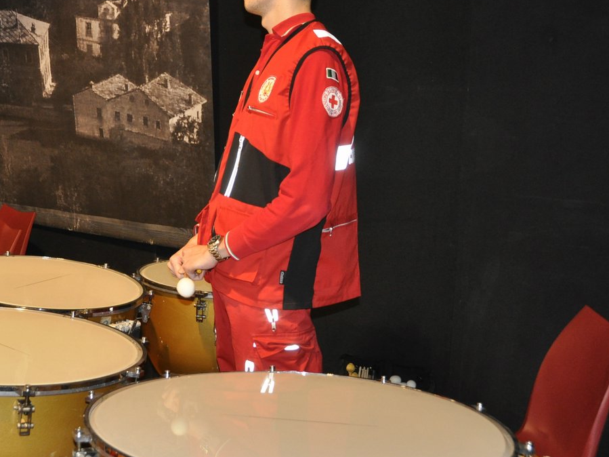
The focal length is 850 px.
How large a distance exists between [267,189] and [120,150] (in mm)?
1794

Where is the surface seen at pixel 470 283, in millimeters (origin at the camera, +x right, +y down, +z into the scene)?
(559, 183, 2972)

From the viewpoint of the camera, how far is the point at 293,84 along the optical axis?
1.96 meters

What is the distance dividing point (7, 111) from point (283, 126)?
97.8 inches

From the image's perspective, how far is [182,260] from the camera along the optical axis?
2046 millimetres

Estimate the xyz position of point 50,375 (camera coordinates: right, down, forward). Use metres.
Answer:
(-0.58, 0.34, 1.93)

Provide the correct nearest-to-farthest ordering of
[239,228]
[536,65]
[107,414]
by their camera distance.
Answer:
[107,414], [239,228], [536,65]

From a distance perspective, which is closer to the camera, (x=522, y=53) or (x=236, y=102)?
(x=522, y=53)

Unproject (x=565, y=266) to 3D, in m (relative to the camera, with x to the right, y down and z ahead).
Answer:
(0.82, 0.12, 2.78)

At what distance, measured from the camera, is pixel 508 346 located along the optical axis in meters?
2.93

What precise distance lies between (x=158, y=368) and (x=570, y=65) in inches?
65.9

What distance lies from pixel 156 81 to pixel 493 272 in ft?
5.02

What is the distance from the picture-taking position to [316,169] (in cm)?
193

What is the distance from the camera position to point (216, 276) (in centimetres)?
212

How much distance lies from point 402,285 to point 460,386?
0.40 meters

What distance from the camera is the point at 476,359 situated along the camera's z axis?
9.84ft

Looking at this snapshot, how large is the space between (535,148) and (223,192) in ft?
3.77

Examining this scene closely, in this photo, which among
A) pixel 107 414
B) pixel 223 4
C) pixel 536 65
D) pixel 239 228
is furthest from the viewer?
pixel 223 4

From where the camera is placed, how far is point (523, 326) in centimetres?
289

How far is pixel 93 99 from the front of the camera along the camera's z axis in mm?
3690

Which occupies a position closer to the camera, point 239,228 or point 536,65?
point 239,228

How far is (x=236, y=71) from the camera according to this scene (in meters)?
3.33

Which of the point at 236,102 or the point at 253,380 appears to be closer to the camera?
the point at 253,380
